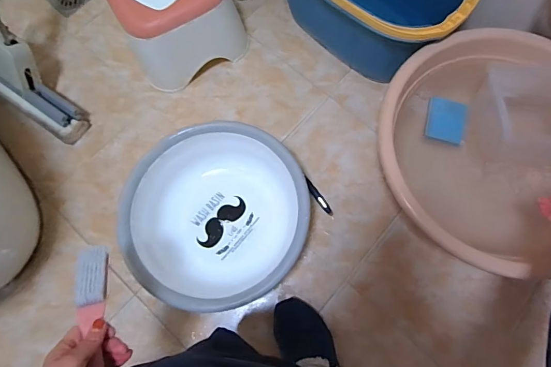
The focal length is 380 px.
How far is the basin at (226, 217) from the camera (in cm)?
75.6
